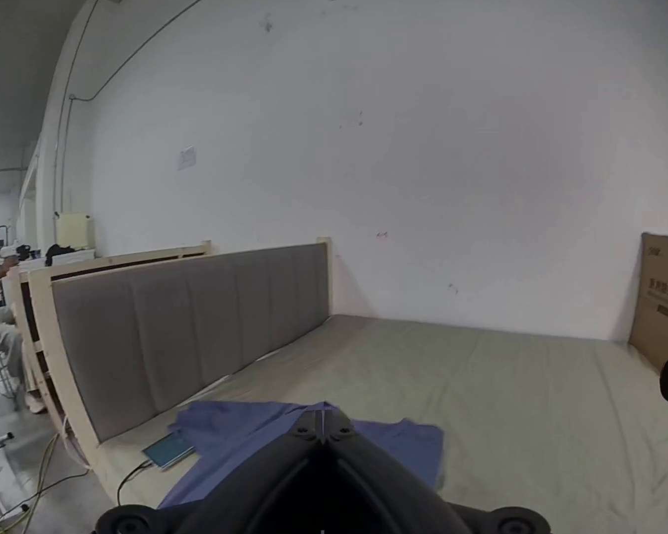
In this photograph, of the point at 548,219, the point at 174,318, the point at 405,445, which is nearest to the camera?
the point at 405,445

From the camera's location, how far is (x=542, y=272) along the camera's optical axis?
0.975 meters

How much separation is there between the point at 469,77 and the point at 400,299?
1.081m

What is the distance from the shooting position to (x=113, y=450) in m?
0.367

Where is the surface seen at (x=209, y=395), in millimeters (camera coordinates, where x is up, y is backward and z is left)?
(-327, -632, 321)

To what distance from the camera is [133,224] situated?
2208 millimetres

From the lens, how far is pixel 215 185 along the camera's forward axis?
5.460 ft

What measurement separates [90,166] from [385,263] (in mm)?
4000

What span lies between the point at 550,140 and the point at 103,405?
5.499 ft

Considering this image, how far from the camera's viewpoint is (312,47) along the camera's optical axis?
1.291 metres

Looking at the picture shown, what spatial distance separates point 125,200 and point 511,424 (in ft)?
10.398

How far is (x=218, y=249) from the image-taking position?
171.5 centimetres

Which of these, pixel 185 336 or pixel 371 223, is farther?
pixel 371 223

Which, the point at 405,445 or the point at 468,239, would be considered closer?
the point at 405,445

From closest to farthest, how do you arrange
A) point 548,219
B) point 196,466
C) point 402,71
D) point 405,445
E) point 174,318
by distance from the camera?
point 196,466, point 405,445, point 174,318, point 548,219, point 402,71

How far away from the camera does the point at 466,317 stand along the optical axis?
44.85 inches

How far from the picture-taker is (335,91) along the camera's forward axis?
1274 millimetres

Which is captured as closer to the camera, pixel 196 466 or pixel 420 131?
pixel 196 466

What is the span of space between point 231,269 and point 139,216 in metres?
2.053

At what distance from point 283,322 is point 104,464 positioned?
28.94 inches

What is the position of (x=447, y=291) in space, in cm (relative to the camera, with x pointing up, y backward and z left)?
(-10.0, -117.1, -49.5)

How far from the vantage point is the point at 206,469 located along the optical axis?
362mm

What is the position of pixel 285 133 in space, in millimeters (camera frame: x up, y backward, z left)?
(727, -1418, 255)
